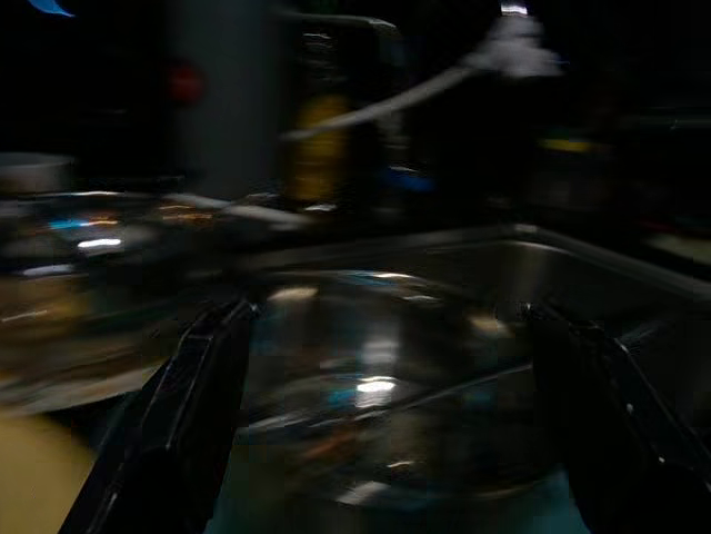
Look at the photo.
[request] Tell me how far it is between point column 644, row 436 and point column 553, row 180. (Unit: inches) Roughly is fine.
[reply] 34 inches
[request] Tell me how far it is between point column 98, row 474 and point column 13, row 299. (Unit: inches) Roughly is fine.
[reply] 8 inches
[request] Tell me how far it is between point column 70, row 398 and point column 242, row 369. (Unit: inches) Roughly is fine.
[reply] 8 inches
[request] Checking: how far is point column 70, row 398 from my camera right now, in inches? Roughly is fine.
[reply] 9 inches
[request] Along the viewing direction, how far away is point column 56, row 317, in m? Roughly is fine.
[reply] 0.23 meters
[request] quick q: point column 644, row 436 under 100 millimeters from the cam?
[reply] yes
